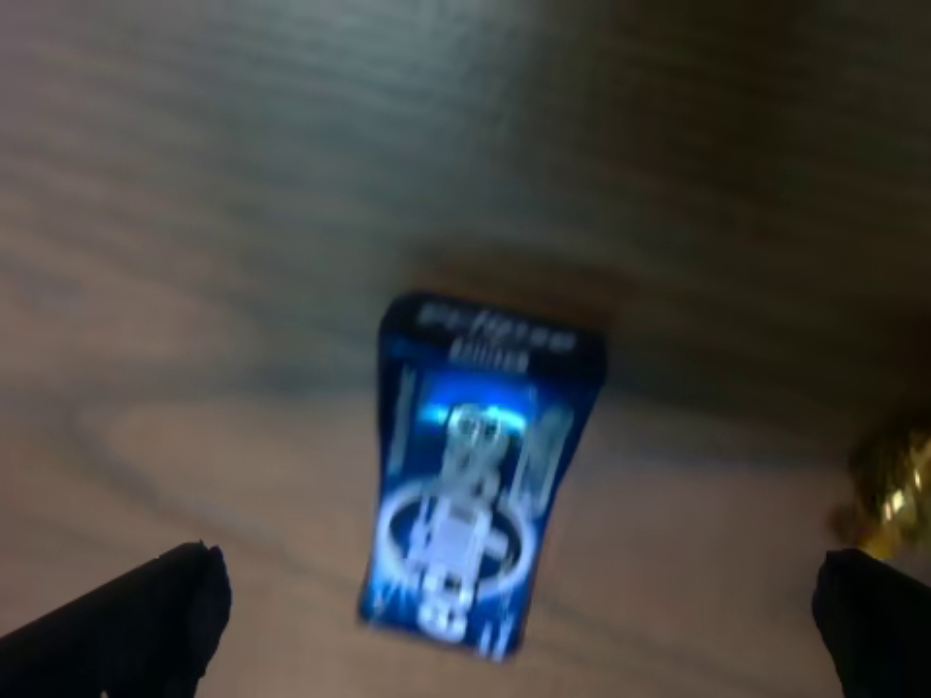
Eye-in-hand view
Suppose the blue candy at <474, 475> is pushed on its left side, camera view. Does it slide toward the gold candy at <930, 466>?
Yes.
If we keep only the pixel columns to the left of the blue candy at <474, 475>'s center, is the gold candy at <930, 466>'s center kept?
No.
